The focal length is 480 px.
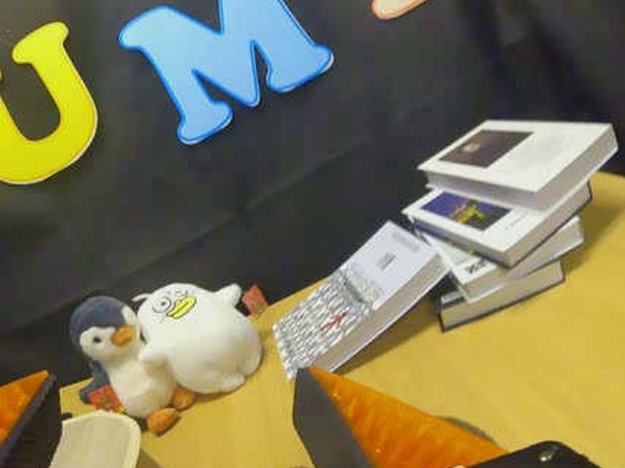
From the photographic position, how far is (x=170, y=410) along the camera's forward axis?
618 millimetres

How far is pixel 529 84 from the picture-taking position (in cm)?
97.3

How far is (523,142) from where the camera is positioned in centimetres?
65.7

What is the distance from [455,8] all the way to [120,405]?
109.4 centimetres

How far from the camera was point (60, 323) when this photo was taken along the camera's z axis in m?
0.943

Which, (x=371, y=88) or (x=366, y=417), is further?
(x=371, y=88)

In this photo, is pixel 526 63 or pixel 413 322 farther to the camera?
pixel 526 63

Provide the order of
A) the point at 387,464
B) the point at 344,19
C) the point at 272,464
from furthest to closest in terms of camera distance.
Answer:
the point at 344,19 → the point at 272,464 → the point at 387,464

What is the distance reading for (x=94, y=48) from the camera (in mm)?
834

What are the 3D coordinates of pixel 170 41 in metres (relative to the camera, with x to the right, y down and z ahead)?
(-0.269, -0.445, 0.862)

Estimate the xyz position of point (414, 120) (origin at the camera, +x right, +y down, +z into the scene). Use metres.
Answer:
(0.229, -0.267, 0.993)

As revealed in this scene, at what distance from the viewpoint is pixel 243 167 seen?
37.55 inches

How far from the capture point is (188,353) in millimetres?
630

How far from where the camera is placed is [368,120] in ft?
3.201

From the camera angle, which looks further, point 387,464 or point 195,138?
point 195,138

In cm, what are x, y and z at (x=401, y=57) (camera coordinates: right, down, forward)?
(20.9, -41.5, 95.1)

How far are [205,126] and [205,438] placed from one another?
2.180 feet

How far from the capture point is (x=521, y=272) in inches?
21.31

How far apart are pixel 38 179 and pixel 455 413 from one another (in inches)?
35.37

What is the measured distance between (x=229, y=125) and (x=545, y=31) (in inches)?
28.98

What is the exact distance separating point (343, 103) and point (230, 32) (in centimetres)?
28.3

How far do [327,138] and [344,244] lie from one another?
25.9 cm

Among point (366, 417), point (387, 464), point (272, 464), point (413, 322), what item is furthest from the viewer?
point (413, 322)
